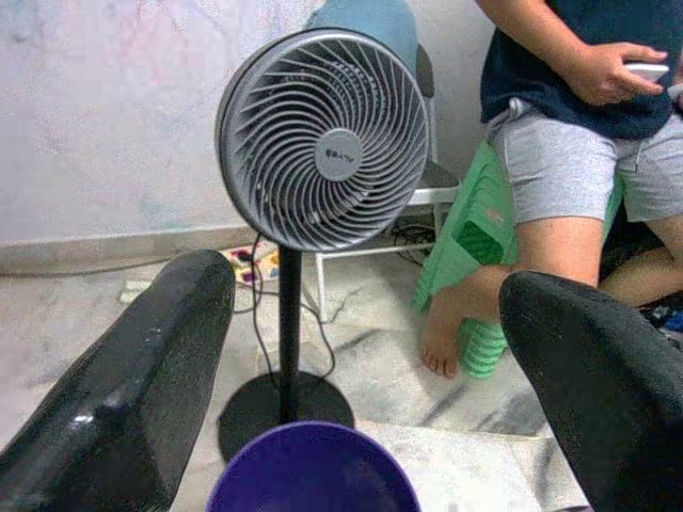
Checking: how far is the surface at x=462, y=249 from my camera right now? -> Roughly 1083 millimetres.
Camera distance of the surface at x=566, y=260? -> Looks like 719 millimetres.
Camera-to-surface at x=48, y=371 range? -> Its depth is about 970 millimetres.
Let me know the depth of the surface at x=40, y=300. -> It's roughly 1140 millimetres from the lens.
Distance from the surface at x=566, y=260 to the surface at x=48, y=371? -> Around 1092 millimetres.
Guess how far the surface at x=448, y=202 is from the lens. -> It's roughly 1147 millimetres from the lens.
